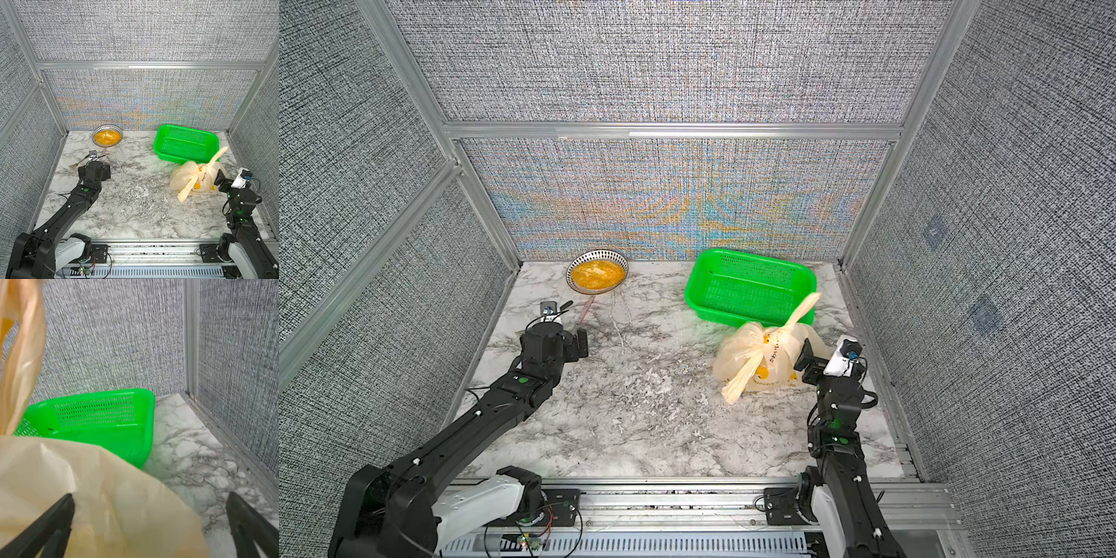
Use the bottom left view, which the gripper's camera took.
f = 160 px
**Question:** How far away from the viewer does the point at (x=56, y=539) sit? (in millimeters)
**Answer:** 84 millimeters

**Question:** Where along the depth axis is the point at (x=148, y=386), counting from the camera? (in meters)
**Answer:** 0.528 meters

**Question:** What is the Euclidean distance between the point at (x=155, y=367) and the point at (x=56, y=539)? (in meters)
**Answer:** 0.478 meters

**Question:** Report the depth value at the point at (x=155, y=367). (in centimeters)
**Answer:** 50.0 centimeters

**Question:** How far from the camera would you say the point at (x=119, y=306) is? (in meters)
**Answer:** 0.422 meters

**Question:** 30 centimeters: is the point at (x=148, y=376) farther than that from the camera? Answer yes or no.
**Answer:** yes

